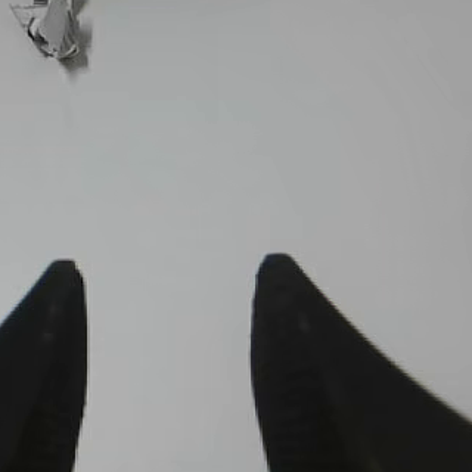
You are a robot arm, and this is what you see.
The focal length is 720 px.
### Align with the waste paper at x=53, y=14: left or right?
left

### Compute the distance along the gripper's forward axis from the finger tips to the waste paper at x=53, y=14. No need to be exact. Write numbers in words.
thirty-five centimetres

